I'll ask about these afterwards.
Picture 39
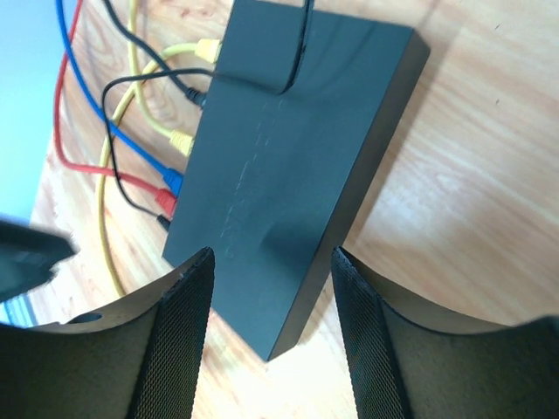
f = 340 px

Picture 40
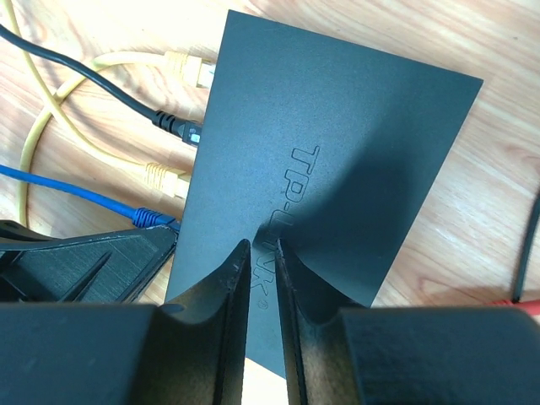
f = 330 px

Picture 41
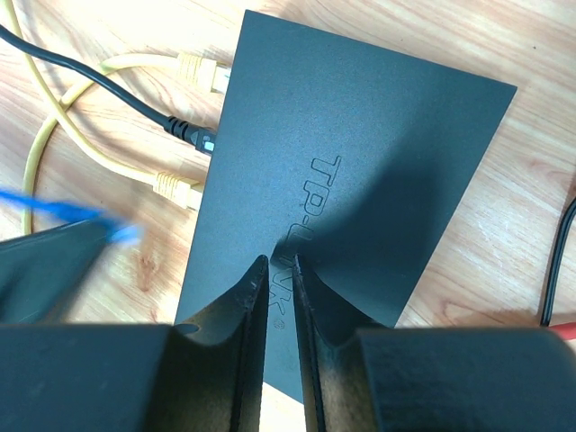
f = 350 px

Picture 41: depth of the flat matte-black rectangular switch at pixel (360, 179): 13.0 centimetres
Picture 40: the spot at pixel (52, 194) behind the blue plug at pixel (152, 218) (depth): 4.6 centimetres
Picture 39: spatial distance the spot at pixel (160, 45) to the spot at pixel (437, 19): 20.5 centimetres
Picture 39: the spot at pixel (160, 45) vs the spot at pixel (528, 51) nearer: the spot at pixel (528, 51)
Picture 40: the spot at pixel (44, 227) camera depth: 24.5 centimetres
